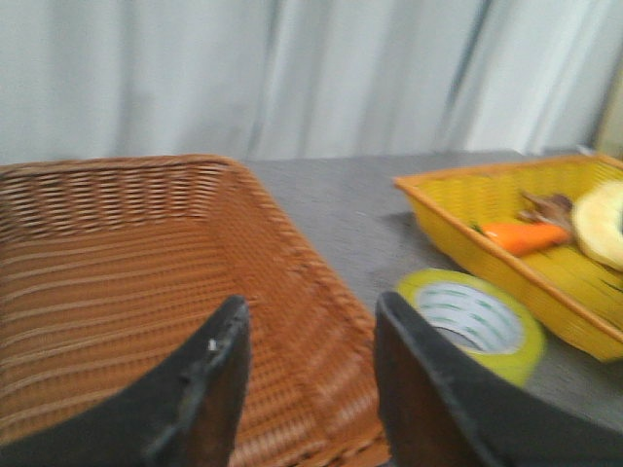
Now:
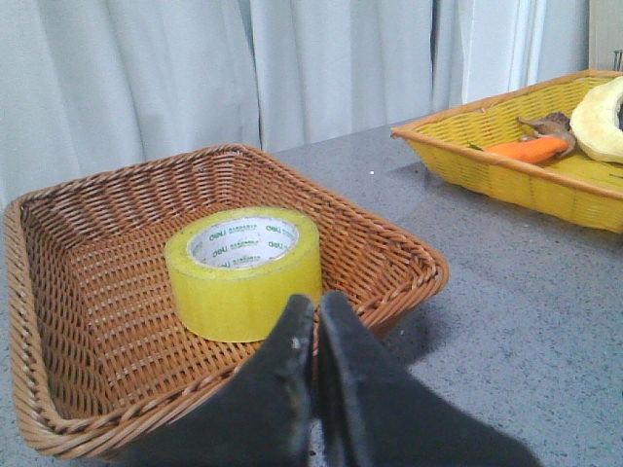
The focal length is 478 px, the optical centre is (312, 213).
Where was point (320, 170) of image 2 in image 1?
[308, 197]
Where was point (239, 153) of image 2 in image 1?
[226, 169]
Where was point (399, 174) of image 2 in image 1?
[389, 223]
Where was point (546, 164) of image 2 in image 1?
[542, 252]
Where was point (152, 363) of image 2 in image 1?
hidden
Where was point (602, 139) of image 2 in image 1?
[600, 239]
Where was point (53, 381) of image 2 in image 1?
out of view
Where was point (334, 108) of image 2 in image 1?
[337, 127]
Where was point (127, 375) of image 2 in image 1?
hidden
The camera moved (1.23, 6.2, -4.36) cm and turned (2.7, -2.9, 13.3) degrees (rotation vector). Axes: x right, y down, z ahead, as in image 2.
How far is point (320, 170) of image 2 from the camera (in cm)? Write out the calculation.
Same point in image 1: (308, 197)
Lens distortion: small
Without the rotation = (308, 197) rotated by (-2.7, 2.9, -13.3) degrees = (331, 218)
Disparity in y = 218 - 170 = 48 px
Pixels from centre = 218 - 213 = 5 px
Depth = (focal length × move down - pixels from centre × move ahead) / disparity = (478 × 6.2 - 5 × (-4.36)) / 48 = (2963.6 - (-21.8)) / 48 = 2985.4 / 48 = 62.2 cm
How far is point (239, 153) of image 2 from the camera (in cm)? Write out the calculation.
Same point in image 1: (226, 169)
Lens distortion: small
Without the rotation = (226, 169) rotated by (-2.7, 2.9, -13.3) degrees = (246, 210)
Disparity in y = 210 - 153 = 57 px
Pixels from centre = 210 - 213 = -3 px
Depth = (focal length × move down - pixels from centre × move ahead) / disparity = (478 × 6.2 - (-3) × (-4.36)) / 57 = (2963.6 - 13.08) / 57 = 2950.52 / 57 = 51.8 cm
